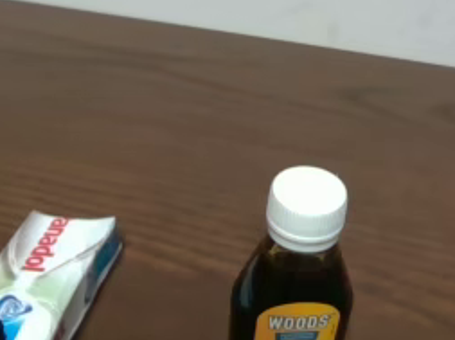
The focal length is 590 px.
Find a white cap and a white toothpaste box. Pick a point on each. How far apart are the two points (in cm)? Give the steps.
White cap: at (308, 205), depth ~ 21.4 cm
White toothpaste box: at (45, 306), depth ~ 26.2 cm
Difference in the image plane ~ 12.6 cm
Depth difference = 26.2 - 21.4 = 4.8 cm
Distance = sqrt(difference in the image plane**2 + depth difference**2) = sqrt(12.6**2 + 4.8**2) = 13.5 cm
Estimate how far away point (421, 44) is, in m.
0.591
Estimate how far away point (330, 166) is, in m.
0.429
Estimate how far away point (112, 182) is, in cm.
39.3
